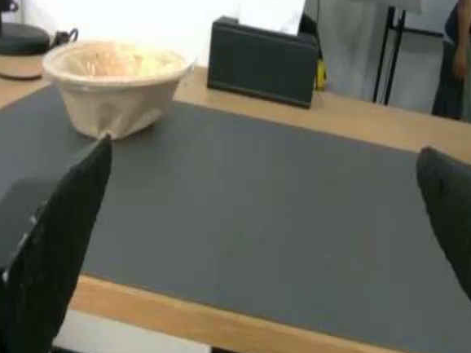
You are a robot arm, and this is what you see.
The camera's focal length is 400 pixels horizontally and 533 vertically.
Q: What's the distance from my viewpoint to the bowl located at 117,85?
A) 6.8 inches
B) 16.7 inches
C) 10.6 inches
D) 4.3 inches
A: B
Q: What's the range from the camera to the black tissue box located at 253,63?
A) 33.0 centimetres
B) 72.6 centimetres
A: B
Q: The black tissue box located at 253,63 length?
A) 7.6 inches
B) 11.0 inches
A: A
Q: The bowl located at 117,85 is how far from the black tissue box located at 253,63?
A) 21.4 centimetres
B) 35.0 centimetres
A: B
